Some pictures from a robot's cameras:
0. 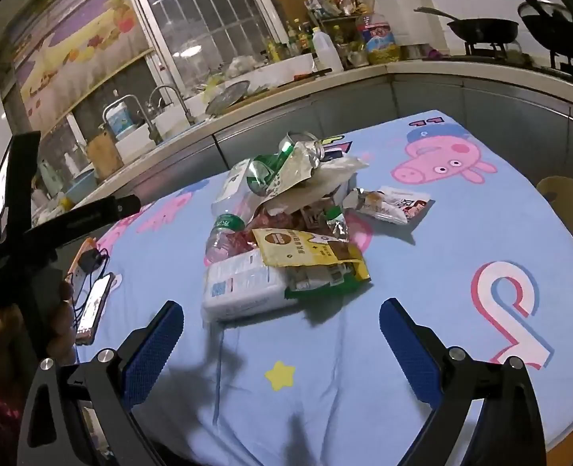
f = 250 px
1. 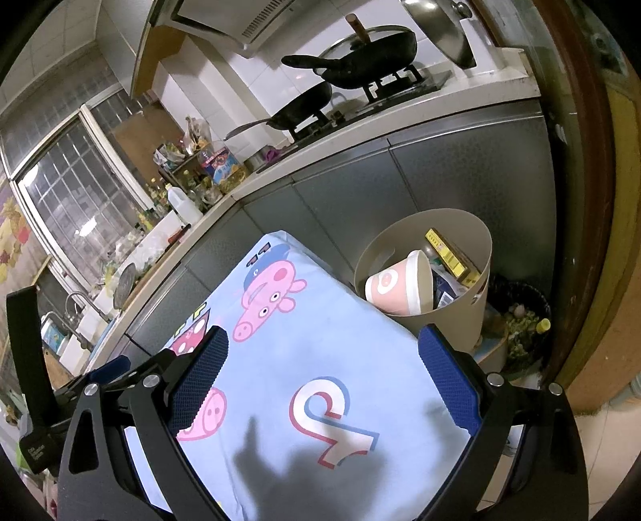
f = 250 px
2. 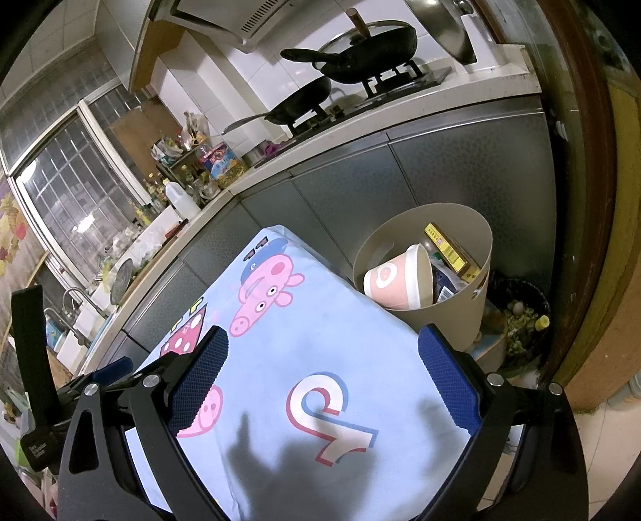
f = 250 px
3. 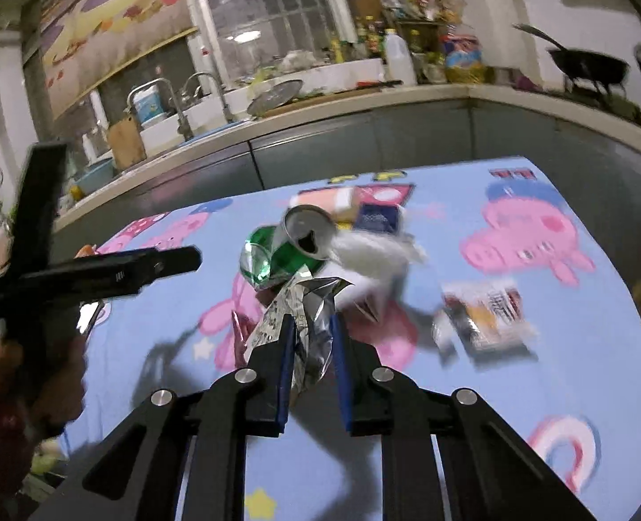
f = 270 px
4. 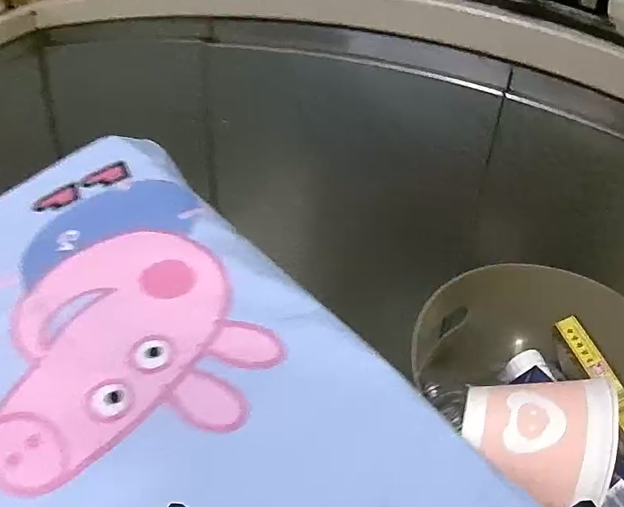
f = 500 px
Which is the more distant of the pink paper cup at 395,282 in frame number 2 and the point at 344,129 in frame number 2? The point at 344,129 in frame number 2
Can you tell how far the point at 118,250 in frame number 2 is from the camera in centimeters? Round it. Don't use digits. One hundred seven centimetres
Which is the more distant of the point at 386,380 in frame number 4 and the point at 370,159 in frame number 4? The point at 370,159 in frame number 4
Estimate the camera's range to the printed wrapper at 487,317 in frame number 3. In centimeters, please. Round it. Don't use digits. Sixteen centimetres
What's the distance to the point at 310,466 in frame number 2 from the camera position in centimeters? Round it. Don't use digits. Seventeen centimetres
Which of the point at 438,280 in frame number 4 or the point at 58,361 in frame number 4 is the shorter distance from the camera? The point at 58,361 in frame number 4
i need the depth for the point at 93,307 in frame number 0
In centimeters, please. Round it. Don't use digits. Thirty-six centimetres
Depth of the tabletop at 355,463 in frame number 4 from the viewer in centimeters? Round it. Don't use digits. Nineteen centimetres
